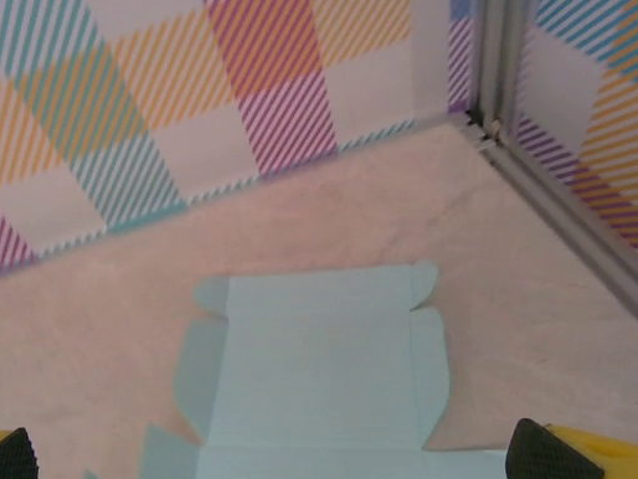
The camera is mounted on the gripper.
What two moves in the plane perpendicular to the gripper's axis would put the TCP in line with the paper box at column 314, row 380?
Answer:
Right: 3.3 cm and down: 15.0 cm
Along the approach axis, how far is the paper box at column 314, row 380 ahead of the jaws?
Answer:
20.7 cm
